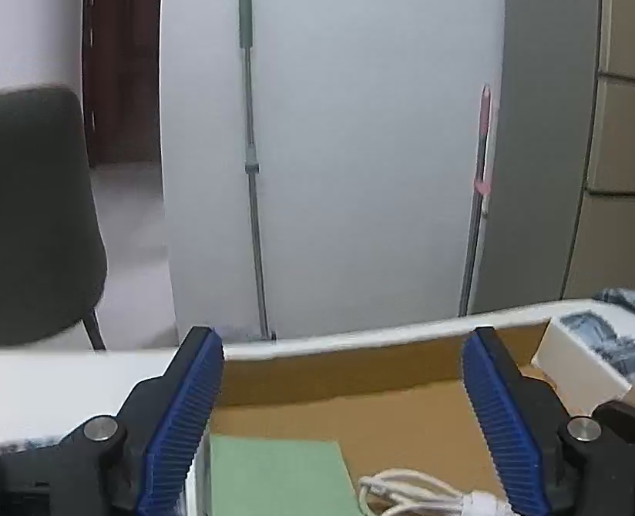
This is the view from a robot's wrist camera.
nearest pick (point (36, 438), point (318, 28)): point (36, 438)
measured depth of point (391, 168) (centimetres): 132.2
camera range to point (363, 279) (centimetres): 145.5
